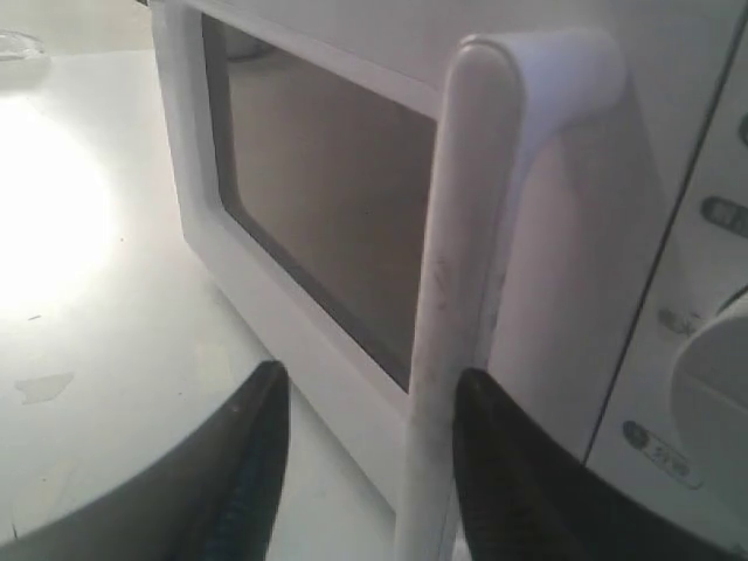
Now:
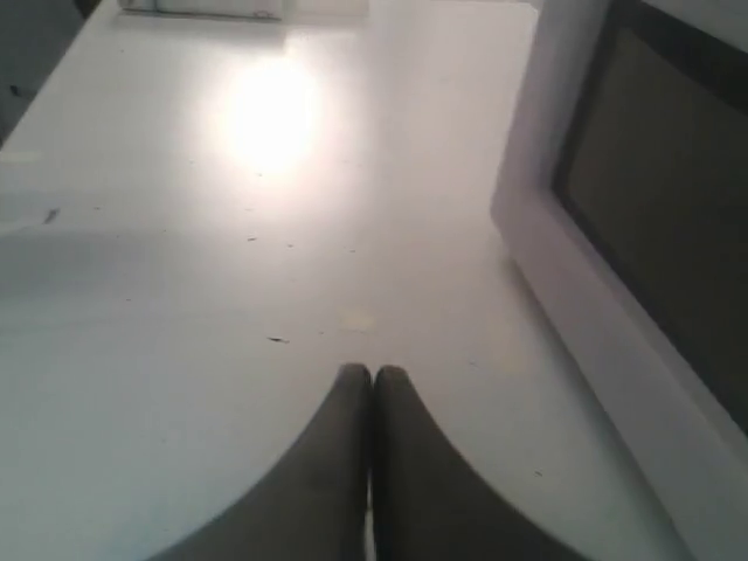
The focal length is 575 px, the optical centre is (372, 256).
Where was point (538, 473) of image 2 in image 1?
hidden
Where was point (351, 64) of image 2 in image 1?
[35, 125]
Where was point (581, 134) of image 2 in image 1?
[229, 148]
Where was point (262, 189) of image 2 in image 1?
out of view
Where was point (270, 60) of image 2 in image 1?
out of view
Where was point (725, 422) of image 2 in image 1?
[370, 367]
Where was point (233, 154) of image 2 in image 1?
out of view
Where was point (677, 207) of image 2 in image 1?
[297, 192]
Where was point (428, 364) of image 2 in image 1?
[129, 409]
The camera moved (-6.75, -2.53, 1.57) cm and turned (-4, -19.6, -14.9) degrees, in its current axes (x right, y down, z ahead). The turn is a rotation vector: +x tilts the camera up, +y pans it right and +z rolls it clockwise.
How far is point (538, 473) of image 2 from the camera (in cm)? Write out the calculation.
In image 1: hidden, so can't triangulate
Estimated depth: about 29.1 cm
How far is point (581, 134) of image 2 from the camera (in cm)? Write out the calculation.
In image 1: (229, 148)
Lens distortion: small
Without the rotation = (229, 148) rotated by (4, 19.6, 14.9) degrees = (464, 100)
Parallax in x = 464 - 581 = -117 px
Pixels from centre = 464 - 372 = 92 px
Depth = (focal length * move right - pixels from centre * move ahead) / parallax = (575 * (-6.75) - 92 * 1.57) / (-117) = (-3881.25 - 144.44) / (-117) = -4025.69 / (-117) = 34.4 cm
